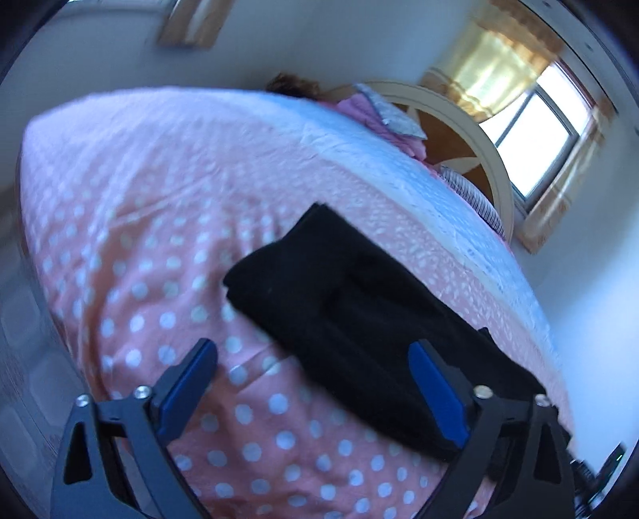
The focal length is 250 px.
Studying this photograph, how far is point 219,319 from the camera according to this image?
0.13 metres

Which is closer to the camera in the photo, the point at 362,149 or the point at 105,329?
the point at 105,329

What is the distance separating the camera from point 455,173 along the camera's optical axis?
52.71 inches

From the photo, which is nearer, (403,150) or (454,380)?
(454,380)

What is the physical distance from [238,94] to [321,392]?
0.73 m

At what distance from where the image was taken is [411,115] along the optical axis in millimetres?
1388

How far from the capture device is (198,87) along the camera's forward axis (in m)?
1.02

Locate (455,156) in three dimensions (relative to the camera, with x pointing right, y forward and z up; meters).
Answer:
(1.040, 1.409, 0.841)

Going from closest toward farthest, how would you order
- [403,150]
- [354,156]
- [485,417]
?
[485,417], [354,156], [403,150]

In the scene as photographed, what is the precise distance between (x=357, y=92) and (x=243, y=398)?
1.57 meters

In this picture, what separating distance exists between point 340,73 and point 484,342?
1.99 meters

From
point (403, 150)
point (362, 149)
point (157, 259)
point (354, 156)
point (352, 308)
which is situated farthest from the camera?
point (403, 150)

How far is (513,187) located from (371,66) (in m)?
1.47

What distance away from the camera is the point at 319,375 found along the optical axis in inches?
4.91

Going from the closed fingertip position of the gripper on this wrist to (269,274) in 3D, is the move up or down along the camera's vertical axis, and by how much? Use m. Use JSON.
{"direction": "up", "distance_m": 0.034}

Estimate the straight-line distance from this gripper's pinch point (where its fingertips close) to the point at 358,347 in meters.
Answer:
0.03

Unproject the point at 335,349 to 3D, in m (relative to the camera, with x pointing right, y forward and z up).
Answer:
(0.013, 0.129, -0.042)

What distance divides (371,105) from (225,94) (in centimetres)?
96.5

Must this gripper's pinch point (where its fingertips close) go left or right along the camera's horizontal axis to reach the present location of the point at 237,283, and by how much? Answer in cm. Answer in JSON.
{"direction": "left", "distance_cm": 4.1}

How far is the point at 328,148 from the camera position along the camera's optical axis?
45.6cm

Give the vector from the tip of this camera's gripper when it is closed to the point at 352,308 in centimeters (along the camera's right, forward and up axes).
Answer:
(2.7, 3.2, 1.0)

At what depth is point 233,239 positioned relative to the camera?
169 mm

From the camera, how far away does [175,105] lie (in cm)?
29.7

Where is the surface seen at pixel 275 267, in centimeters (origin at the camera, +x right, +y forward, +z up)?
(-2.2, 14.7, 0.3)

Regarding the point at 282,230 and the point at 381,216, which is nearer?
the point at 282,230

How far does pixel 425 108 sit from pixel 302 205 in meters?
1.74

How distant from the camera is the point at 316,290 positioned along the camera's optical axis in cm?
15.2
